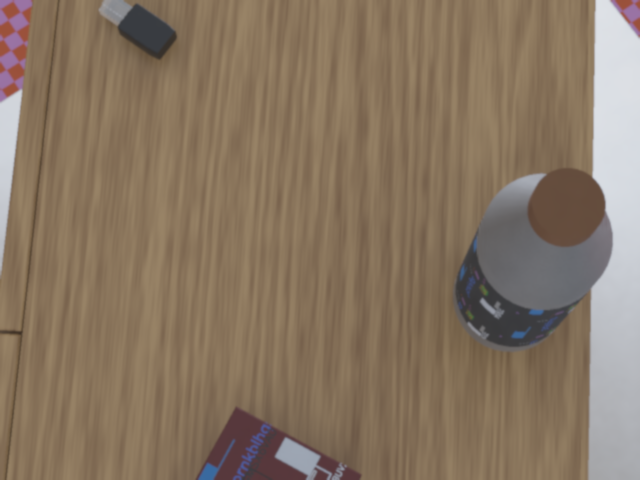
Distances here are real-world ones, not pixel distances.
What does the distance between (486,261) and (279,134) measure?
186 millimetres

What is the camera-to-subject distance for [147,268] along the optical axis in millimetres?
780

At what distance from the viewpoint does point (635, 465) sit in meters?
1.299

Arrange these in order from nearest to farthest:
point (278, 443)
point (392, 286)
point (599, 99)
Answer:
point (278, 443) < point (392, 286) < point (599, 99)

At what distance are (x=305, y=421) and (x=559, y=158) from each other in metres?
0.196

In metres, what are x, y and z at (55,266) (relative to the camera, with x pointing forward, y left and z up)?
(0.780, 0.138, -0.014)

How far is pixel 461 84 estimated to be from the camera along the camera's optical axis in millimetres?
807

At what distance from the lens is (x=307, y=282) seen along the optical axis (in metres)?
0.779

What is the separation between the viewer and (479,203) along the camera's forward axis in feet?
2.595

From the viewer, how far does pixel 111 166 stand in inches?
31.24

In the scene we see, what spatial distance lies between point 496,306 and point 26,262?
253 millimetres

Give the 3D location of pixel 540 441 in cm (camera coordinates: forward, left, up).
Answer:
(76.0, -11.3, -10.3)

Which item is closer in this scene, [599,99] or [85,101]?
[85,101]

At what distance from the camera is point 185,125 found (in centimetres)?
80.0

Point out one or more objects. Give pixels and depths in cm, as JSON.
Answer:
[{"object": "bottle", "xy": [533, 259], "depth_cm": 62.9}]

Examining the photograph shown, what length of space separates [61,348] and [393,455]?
0.179 meters

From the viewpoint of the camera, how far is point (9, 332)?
778 millimetres

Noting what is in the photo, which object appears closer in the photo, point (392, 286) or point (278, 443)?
point (278, 443)
